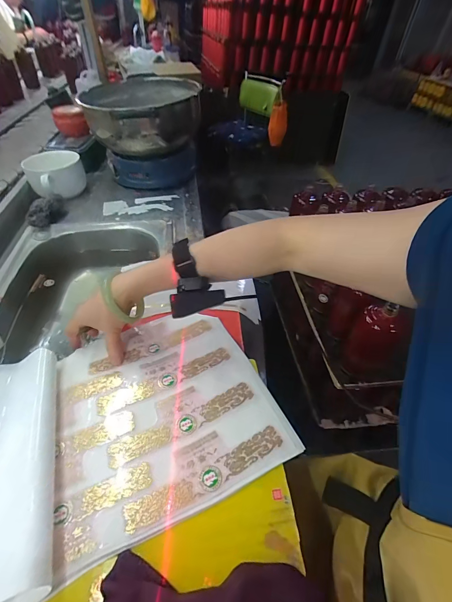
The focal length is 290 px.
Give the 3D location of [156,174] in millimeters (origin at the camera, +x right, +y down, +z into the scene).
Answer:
(-203, -366, 850)

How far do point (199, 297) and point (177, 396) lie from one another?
0.138 m

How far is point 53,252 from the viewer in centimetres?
69.2

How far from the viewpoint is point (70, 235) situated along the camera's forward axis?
2.259ft

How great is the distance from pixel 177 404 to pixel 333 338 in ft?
1.509

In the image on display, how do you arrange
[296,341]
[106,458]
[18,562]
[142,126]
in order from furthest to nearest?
[296,341]
[142,126]
[106,458]
[18,562]

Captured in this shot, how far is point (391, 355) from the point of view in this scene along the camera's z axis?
0.565 m

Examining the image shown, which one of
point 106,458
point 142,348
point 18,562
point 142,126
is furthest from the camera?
point 142,126

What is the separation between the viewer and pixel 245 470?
33.3cm

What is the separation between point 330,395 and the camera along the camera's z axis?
837 mm

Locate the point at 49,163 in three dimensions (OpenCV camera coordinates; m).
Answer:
(-0.466, -0.364, 0.772)

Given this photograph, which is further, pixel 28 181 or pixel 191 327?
pixel 28 181

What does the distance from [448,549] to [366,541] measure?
20.3 cm

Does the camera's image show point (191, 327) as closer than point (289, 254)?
No

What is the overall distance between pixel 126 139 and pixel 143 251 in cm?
28.8

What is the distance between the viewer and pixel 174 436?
14.08 inches

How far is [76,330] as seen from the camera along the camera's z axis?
42.9 centimetres

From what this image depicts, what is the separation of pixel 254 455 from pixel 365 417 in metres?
0.577

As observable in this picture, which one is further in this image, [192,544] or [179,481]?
[179,481]

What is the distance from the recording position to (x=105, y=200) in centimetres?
82.9

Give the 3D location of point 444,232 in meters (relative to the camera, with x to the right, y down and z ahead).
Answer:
(0.153, -0.048, 0.205)

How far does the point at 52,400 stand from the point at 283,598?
0.329m

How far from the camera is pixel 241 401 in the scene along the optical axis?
1.278 feet
